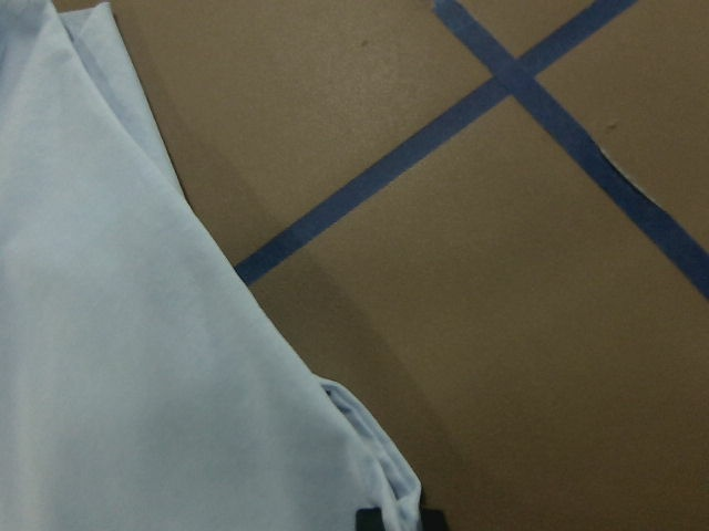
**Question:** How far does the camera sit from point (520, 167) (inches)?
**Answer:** Approx. 7.1 in.

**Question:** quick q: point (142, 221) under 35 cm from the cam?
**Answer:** Yes.

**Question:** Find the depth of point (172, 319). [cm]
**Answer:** Approx. 19.1 cm.

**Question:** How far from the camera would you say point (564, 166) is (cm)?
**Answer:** Approx. 17.7 cm.

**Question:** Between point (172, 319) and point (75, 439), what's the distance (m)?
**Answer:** Approx. 0.056 m.

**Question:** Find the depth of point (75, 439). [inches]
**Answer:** Approx. 7.4 in.

